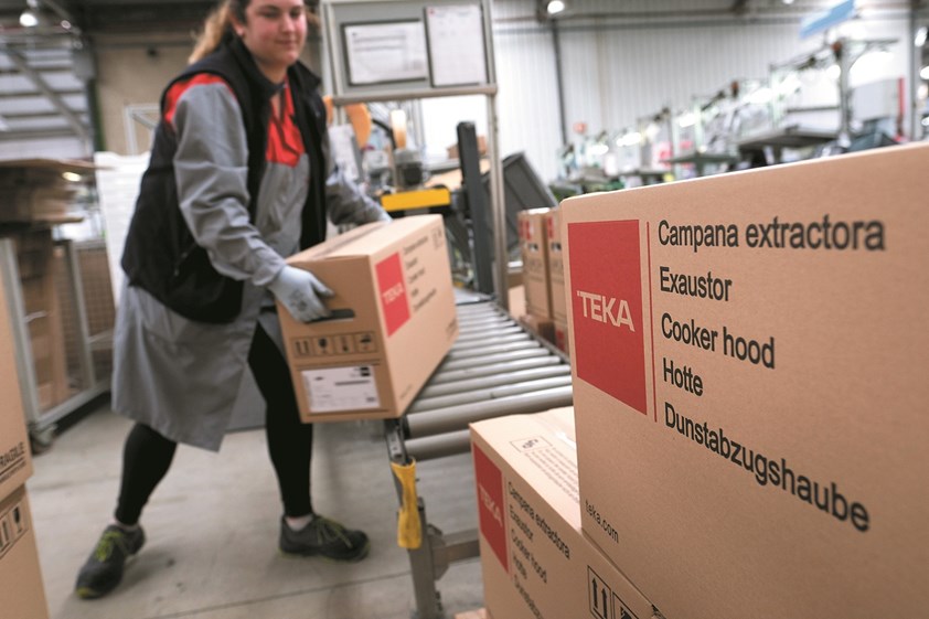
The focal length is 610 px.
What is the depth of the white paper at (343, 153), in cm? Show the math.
Opposite edges: (341, 124), (353, 182)
Physical size ≈ 26.5 cm
Size in the image = √((353 - 341)² + (182 - 124)²) = 59 px
Depth = focal length × physical size / size in the image = 610 × 26.5 / 59 = 274.0 cm
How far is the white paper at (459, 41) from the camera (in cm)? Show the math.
Opposite edges: (456, 5), (456, 86)
Physical size ≈ 33.0 cm
Size in the image = 86 - 5 = 81 px
Depth = focal length × physical size / size in the image = 610 × 33.0 / 81 = 248.5 cm
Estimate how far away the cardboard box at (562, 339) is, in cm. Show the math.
Opposite edges: (563, 322), (567, 357)
Physical size ≈ 11.7 cm
Size in the image = √((567 - 563)² + (357 - 322)²) = 35 px
Depth = focal length × physical size / size in the image = 610 × 11.7 / 35 = 203.9 cm
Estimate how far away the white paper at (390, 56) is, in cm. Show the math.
Opposite edges: (345, 53), (427, 53)
Physical size ≈ 33.0 cm
Size in the image = 427 - 345 = 82 px
Depth = focal length × physical size / size in the image = 610 × 33.0 / 82 = 245.5 cm
